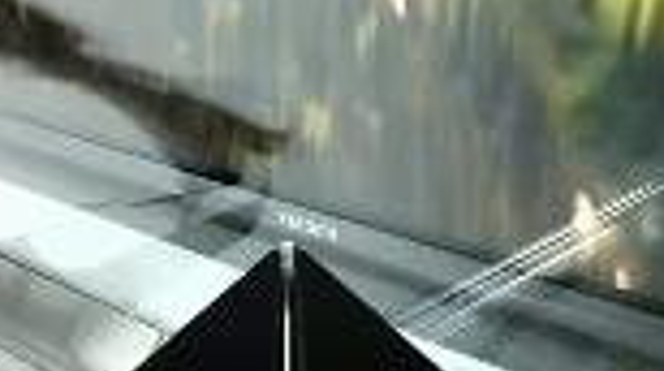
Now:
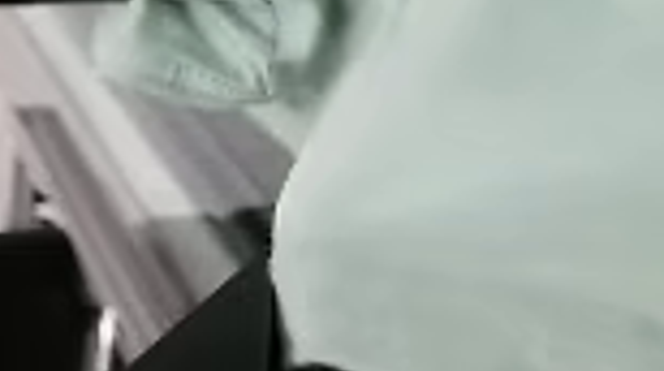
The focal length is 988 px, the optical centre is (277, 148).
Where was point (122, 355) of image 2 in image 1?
out of view
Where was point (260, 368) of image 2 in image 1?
on the gripper
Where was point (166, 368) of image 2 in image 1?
on the gripper
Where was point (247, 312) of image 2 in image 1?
on the gripper
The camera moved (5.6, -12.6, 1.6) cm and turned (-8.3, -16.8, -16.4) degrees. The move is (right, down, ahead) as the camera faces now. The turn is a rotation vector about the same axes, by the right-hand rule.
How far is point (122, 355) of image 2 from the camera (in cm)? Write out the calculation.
In image 1: out of view, so can't triangulate
Depth ≈ 62.0 cm
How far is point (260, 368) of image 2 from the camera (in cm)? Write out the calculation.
In image 1: it moves with the camera, so can't triangulate
Depth ≈ 15.2 cm
